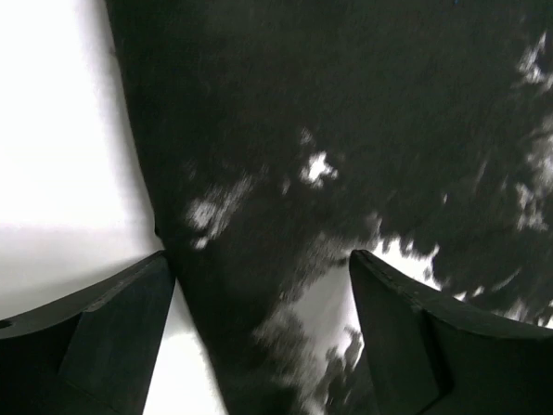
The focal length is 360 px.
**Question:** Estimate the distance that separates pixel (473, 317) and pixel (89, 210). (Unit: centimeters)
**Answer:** 13.0 cm

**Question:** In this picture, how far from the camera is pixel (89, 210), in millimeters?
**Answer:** 136 mm

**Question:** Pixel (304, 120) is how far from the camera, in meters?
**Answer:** 0.142 m

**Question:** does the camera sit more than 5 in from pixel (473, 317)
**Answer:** no

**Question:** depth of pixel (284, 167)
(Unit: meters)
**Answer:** 0.139 m

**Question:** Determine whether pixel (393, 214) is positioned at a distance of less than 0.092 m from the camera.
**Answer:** no

